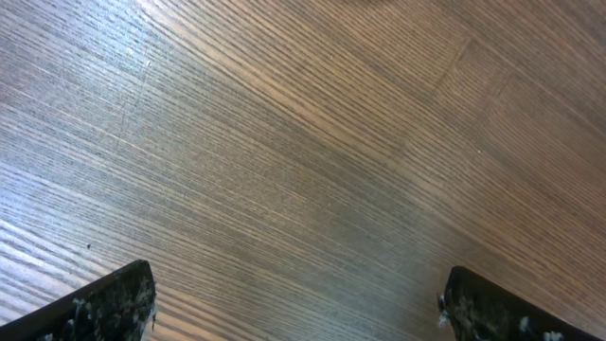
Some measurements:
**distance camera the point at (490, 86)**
7.7 inches

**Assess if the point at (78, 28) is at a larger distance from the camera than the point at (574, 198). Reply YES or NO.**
NO

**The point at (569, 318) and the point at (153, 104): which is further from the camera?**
the point at (569, 318)

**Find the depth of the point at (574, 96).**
8.2 inches

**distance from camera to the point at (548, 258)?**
8.9 inches

